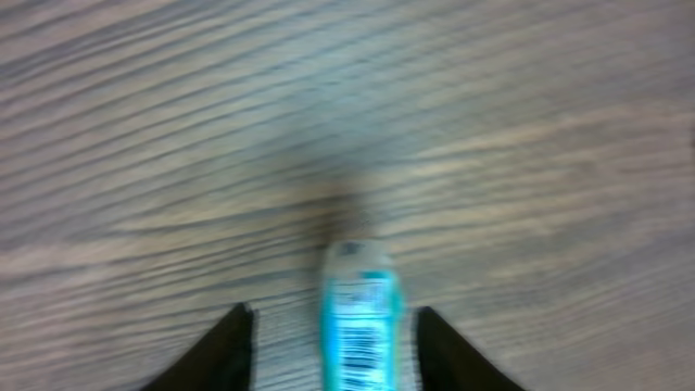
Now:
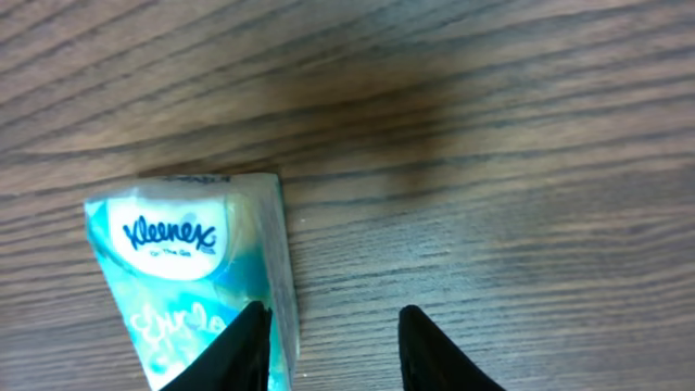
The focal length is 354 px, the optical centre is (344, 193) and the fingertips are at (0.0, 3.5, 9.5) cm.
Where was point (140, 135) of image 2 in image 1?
[208, 215]
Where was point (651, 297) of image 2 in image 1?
[557, 322]
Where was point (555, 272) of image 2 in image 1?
[497, 307]
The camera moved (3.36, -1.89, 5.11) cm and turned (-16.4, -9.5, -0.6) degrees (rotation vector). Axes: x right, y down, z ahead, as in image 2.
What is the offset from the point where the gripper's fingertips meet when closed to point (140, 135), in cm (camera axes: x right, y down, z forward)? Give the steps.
Match in image 1: (208, 215)
Lens distortion: small
With the camera's turn undone = (208, 215) rotated by (16.4, 9.5, 0.6) degrees = (270, 112)
Shift in x = 270 - 140 = 130 px
Pixels from centre = 270 - 344 = -74 px
Depth = (focal length * move right - pixels from centre * move ahead) / shift = (354 * 3.36 - (-74) * 5.11) / 130 = (1189.44 - (-378.14)) / 130 = 1567.58 / 130 = 12.1 cm
Right of the camera = (x - centre x) * depth / focal length = (140 - 344) * 12.1 / 354 = -7.0 cm
Down from the camera = (y - centre y) * depth / focal length = (135 - 193) * 12.1 / 354 = -2.0 cm
Offset = (right, down, depth) - fingertips = (-7.0, -2.0, 12.1) - (0.0, 3.5, 9.5) = (-7.0, -5.5, 2.6) cm
If I closed now, would that point be between the fingertips? no
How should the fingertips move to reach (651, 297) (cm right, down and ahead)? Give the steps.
Match in image 1: (557, 322)
Lens distortion: small
With the camera's turn undone = (557, 322) rotated by (16.4, 9.5, 0.6) degrees = (628, 226)
Shift in y = 226 - 297 = -71 px
Pixels from centre = 226 - 193 = 33 px
Depth = (focal length * move down - pixels from centre * move ahead) / shift = (354 * (-1.89) - 33 * 5.11) / (-71) = (-669.06 - 168.63) / (-71) = -837.69 / (-71) = 11.8 cm
Right of the camera ≈ 10.4 cm
Down from the camera ≈ 3.5 cm
Offset = (right, down, depth) - fingertips = (10.4, 3.5, 11.8) - (0.0, 3.5, 9.5) = (10.4, 0.0, 2.3) cm
If I closed now, would that point be between the fingertips? no
